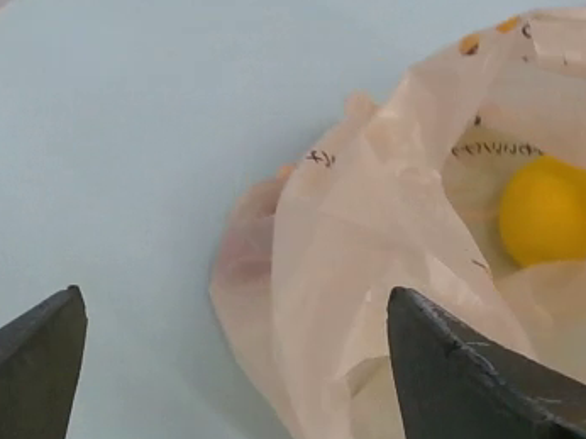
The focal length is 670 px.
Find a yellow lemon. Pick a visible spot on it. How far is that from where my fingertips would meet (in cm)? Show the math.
Where the fingertips would meet: pixel (230, 297), depth ~ 14.9 cm
Yellow lemon: pixel (549, 212), depth ~ 43.9 cm
Forward = object depth - fingertip depth = 43.9 - 14.9 = 29.0 cm
Right of the fingertips ~ 20.9 cm
Down from the fingertips ~ -2.1 cm
Straight-line distance = sqrt(forward**2 + right**2 + down**2) = sqrt(29.0**2 + 20.9**2 + (-2.1)**2) = 35.8 cm
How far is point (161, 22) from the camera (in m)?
0.57
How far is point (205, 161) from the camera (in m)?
0.52
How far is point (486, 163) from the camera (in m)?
0.48
